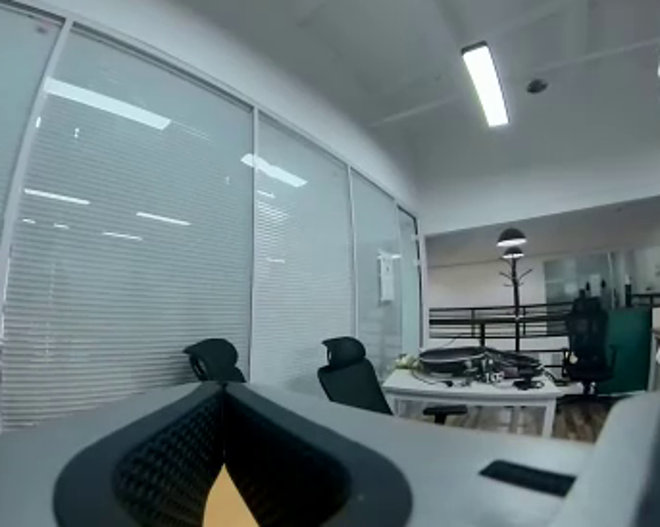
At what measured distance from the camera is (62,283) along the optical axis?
673mm

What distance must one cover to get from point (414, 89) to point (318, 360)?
2.999 m

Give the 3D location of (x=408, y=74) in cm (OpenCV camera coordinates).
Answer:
(94.4, -193.2, 283.9)

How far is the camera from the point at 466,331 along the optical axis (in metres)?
4.953

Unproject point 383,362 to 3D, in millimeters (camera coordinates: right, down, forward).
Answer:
(529, 919, 2801)

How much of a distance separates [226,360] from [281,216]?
0.878m

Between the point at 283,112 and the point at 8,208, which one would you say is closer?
the point at 8,208

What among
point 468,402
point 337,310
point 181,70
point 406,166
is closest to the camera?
point 181,70

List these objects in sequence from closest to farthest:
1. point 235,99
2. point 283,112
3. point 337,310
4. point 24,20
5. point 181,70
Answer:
point 24,20
point 181,70
point 235,99
point 283,112
point 337,310

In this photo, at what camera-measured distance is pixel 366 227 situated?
2596 mm

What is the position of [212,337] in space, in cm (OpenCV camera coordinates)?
(-49.9, 34.0, 119.7)

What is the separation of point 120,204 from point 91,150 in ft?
0.772

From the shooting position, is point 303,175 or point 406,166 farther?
point 406,166

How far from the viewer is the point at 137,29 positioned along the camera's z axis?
888 mm

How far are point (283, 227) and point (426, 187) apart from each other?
3019 mm

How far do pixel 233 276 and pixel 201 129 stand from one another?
725 millimetres

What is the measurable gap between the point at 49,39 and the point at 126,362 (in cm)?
132.5

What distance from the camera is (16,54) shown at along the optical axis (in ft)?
1.524

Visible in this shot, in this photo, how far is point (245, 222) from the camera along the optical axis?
4.583ft

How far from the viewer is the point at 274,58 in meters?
1.742

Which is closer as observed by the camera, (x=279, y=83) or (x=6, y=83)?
(x=6, y=83)

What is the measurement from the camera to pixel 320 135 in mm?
2108

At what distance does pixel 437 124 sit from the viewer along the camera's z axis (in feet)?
12.248
